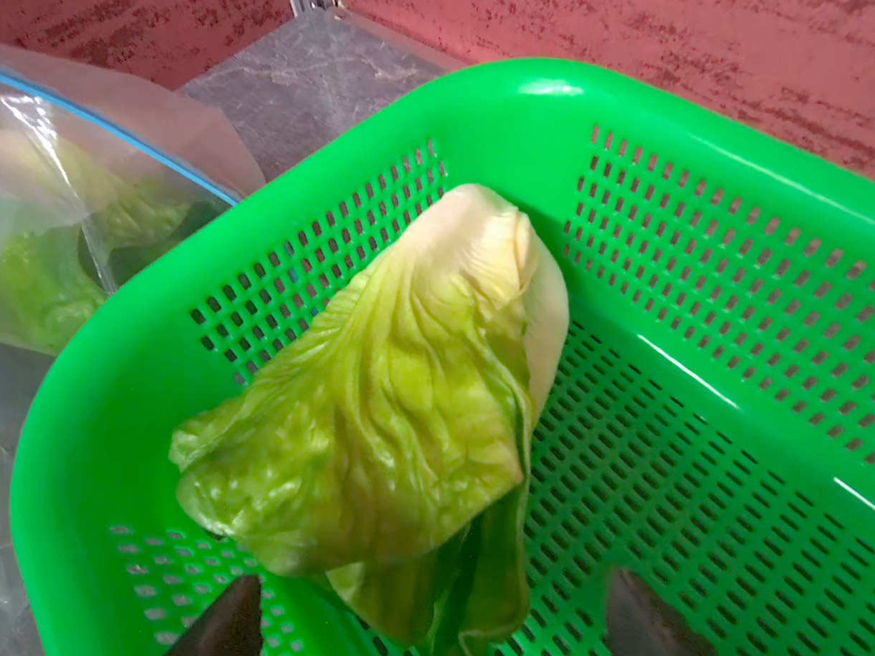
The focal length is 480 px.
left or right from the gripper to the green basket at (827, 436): right
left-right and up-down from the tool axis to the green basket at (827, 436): right: 165 mm, down: 36 mm
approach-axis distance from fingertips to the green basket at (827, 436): 99 mm
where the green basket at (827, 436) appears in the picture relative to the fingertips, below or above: above
